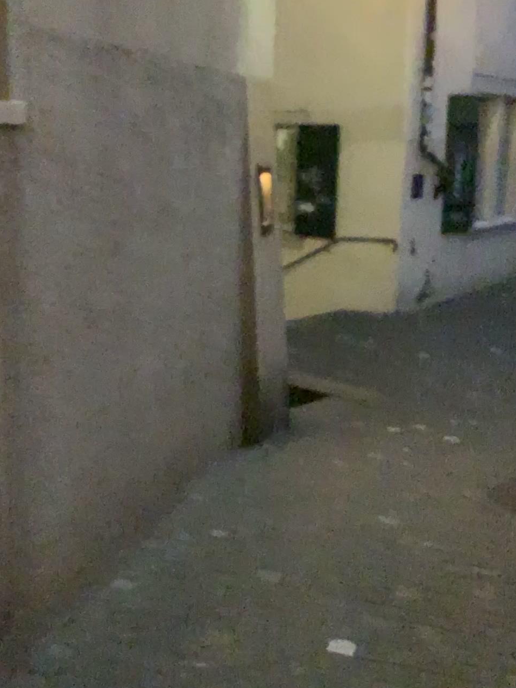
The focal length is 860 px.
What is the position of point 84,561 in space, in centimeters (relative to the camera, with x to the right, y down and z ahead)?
(-62, 77, 309)

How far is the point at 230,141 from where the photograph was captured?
4.74 m

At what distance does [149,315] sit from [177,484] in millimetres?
1034

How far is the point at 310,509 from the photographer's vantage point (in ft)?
13.6

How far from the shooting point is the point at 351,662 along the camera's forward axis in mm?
2729

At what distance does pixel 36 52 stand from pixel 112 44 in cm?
63

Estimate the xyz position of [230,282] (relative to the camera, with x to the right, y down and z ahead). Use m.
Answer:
(-0.16, -0.35, 4.95)

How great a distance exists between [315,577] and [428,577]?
1.49 ft

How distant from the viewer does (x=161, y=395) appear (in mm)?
3899

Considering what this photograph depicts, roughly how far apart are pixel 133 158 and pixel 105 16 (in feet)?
1.86

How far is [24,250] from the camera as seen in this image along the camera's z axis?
2417 mm

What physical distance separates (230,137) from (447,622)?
2792mm

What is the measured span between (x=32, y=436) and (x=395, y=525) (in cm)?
200

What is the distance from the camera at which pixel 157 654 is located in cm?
266

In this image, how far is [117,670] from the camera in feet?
8.36

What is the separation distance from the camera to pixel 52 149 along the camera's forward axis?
2.54 metres

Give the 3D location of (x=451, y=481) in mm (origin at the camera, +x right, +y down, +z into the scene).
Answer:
(1037, 729, 4744)

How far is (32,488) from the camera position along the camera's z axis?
2.60 meters
